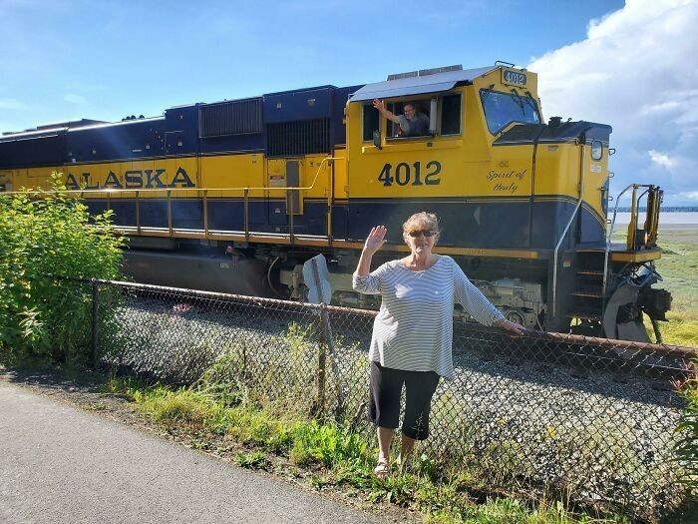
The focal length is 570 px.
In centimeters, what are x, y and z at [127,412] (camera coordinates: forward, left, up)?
(493, 193, -131)

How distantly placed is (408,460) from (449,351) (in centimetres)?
84

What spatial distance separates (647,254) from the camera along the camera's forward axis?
7715 mm

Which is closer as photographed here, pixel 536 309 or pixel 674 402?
pixel 674 402

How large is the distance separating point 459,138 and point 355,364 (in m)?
3.66

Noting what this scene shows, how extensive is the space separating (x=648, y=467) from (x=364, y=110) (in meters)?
6.52

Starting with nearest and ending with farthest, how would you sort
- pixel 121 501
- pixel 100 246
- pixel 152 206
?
1. pixel 121 501
2. pixel 100 246
3. pixel 152 206

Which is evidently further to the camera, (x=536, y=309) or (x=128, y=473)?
(x=536, y=309)

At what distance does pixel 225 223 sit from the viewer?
11281 mm

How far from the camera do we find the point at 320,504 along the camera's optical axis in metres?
3.43

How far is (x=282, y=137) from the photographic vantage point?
10422mm

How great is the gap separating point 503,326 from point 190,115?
32.5 ft

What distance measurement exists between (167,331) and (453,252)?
13.2ft

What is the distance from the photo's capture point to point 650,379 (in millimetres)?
6605

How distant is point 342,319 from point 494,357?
243 centimetres

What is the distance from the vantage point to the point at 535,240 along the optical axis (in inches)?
296

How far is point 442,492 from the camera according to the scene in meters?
3.51

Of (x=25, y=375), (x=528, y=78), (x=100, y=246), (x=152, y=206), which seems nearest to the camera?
(x=25, y=375)

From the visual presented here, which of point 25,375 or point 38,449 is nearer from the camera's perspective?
point 38,449

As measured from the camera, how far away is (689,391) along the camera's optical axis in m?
2.96

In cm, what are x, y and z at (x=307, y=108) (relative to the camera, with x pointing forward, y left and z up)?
(990, 72, 268)

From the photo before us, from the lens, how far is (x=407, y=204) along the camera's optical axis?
8484mm

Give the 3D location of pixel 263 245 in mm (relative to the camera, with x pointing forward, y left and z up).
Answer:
(10617, 1597, 318)
